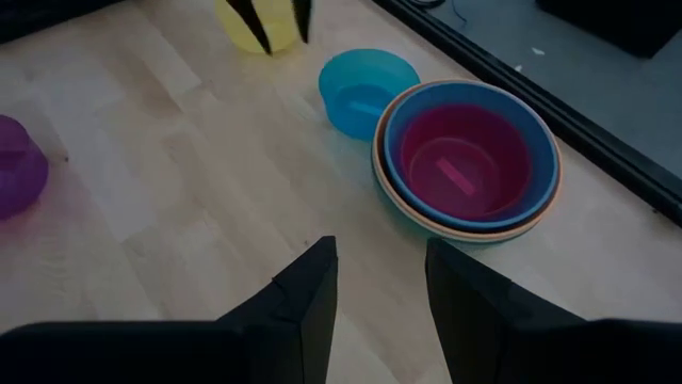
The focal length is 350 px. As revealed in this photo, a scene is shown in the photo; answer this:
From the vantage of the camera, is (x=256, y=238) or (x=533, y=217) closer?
(x=533, y=217)

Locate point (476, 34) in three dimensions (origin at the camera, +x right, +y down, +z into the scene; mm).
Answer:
(685, -814, 1763)

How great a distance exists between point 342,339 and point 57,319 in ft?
0.85

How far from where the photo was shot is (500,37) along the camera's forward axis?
5.758ft

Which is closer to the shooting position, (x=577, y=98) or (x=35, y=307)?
(x=35, y=307)

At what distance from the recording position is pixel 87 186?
380 mm

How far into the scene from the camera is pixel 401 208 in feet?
0.99

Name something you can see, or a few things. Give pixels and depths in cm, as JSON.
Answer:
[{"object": "pink bowl", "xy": [465, 160], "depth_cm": 37.5}]

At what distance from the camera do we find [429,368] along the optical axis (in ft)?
1.00

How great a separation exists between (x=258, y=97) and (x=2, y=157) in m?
0.28

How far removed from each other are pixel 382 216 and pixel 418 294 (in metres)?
0.09

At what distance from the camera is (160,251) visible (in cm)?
34.7

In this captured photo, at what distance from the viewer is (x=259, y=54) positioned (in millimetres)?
489

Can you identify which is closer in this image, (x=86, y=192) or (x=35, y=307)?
(x=35, y=307)

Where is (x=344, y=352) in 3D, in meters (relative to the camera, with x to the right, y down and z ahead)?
(0.001, 0.141, 0.307)

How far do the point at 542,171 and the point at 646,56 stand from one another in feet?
6.39

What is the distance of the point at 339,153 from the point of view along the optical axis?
16.19 inches

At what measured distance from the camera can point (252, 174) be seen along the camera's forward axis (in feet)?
1.29
